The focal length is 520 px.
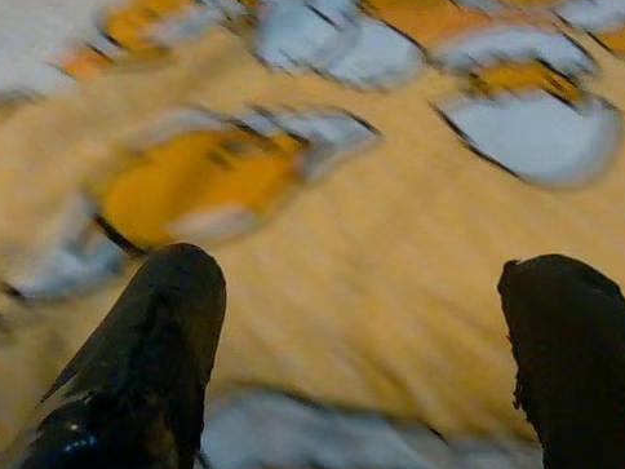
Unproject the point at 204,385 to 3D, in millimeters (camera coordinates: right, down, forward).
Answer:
(-19, 26, 91)

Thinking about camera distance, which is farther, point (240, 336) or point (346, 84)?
point (346, 84)

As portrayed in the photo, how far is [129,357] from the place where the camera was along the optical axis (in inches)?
2.61

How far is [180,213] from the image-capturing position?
33.8 cm

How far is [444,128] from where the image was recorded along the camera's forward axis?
392 mm

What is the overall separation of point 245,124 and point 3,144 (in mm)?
169

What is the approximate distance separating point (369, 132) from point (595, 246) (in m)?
0.174

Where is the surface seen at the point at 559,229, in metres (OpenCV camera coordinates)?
(0.149, -0.003, 0.313)

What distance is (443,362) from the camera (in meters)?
0.284

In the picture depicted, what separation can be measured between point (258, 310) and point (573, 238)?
0.191 metres

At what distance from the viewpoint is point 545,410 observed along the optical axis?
85 millimetres

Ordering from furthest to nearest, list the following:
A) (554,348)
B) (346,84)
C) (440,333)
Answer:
(346,84) > (440,333) > (554,348)

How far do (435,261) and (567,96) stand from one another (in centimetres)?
21.3

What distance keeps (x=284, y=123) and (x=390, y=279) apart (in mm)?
164

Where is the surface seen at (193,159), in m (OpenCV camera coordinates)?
(-0.084, -0.052, 0.366)

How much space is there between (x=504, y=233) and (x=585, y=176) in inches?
3.17

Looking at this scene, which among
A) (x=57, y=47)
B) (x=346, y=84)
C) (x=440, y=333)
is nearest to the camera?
(x=440, y=333)

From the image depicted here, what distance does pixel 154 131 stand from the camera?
1.281 ft

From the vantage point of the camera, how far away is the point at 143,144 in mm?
378

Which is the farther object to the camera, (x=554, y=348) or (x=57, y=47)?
(x=57, y=47)

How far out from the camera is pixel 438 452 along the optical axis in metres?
0.296

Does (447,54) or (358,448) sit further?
(447,54)

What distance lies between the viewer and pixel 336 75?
46.8 centimetres
